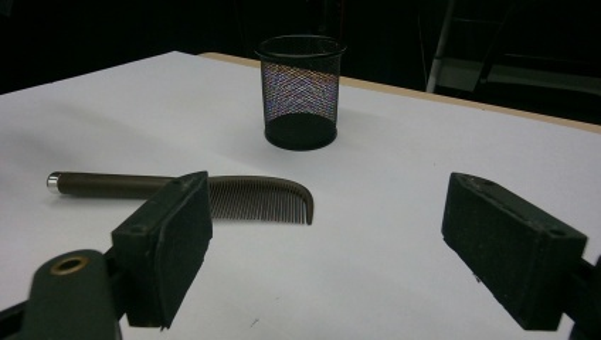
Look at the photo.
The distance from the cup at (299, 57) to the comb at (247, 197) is 12.8 cm.
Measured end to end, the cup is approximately 12.5 cm.
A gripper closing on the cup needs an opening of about 7.5 cm.
